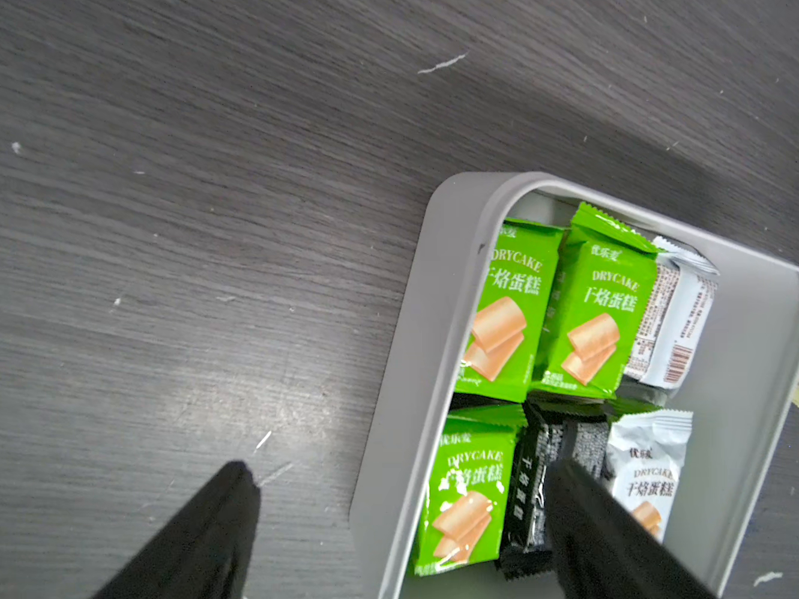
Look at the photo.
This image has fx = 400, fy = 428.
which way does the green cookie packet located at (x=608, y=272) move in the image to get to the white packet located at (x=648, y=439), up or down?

down

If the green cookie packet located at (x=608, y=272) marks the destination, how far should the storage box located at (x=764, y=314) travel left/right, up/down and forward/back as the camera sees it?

left by 9.6 cm, then up by 2.1 cm, then back by 2.8 cm

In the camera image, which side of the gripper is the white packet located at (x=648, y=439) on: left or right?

right

